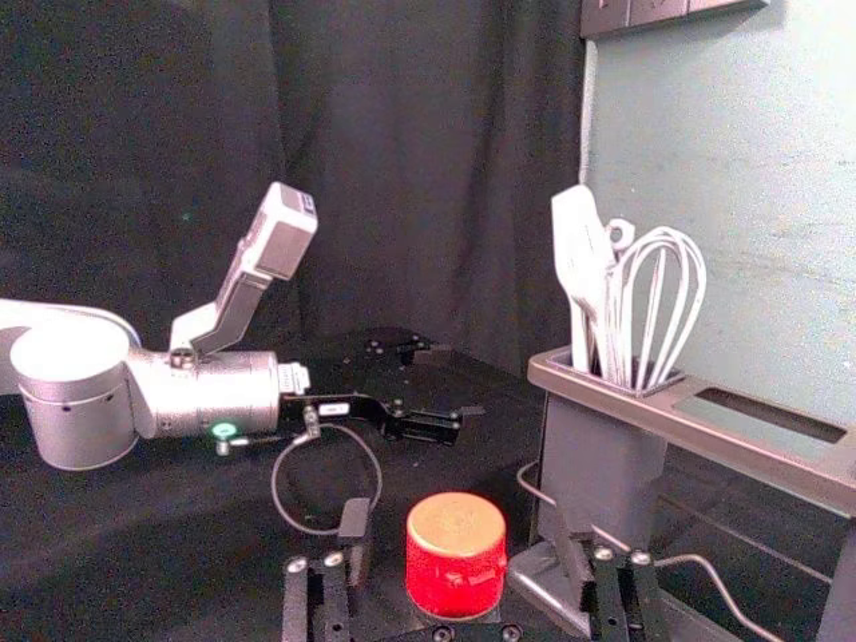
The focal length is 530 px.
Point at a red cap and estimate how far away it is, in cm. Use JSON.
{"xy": [456, 555], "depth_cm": 14.0}
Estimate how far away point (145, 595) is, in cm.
34.9
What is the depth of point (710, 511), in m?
0.437
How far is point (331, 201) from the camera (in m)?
0.787
